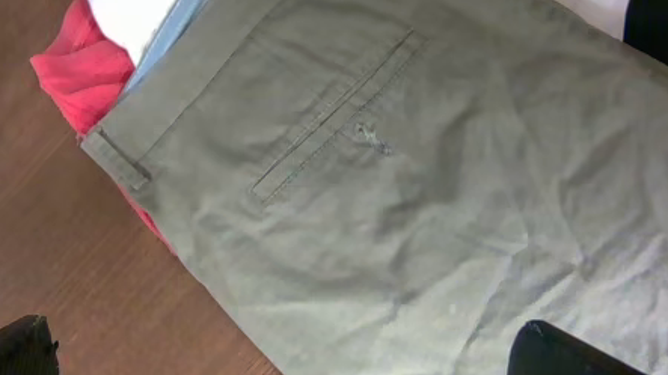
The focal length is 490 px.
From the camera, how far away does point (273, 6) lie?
0.970 ft

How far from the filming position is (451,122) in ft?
0.91

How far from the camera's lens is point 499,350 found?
0.859 feet

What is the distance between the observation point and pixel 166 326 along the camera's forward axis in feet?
1.01

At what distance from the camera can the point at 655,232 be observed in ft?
0.86

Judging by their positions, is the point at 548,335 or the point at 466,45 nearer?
the point at 548,335

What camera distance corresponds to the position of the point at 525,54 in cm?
27.8

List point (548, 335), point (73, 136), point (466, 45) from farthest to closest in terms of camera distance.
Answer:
1. point (73, 136)
2. point (466, 45)
3. point (548, 335)

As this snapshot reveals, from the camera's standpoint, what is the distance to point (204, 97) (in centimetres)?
29.6

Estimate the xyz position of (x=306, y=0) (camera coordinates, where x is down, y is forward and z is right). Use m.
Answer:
(-0.114, 0.294, -0.017)

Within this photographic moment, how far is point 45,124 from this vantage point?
13.20 inches

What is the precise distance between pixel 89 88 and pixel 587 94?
1.004 feet

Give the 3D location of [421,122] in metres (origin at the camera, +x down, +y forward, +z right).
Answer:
(-0.036, 0.277, 0.048)

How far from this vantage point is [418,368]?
0.866 feet

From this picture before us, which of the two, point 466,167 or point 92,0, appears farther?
point 92,0

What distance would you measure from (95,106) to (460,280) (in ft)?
0.84

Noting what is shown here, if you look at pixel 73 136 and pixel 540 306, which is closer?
pixel 540 306

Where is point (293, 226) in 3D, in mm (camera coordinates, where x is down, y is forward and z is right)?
(22, 275, -23)

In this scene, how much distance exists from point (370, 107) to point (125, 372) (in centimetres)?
22.7

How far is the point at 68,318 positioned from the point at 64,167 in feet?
0.34

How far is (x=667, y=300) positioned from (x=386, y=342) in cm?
13.7

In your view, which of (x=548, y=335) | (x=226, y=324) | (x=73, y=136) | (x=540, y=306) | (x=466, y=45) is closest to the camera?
(x=548, y=335)

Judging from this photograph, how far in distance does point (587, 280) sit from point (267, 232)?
166 mm
